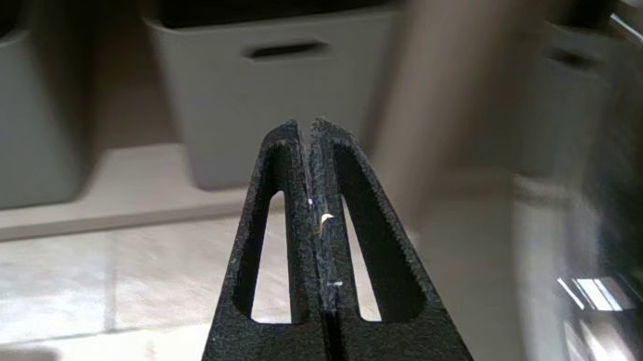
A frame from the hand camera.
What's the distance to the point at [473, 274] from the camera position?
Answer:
57 cm
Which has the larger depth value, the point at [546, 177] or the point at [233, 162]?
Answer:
The point at [233, 162]
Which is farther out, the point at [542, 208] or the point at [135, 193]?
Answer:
The point at [135, 193]
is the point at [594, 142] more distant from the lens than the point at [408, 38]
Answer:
Nope
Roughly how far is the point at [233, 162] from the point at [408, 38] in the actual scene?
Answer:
26 cm
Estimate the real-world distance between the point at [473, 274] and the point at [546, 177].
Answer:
22 cm
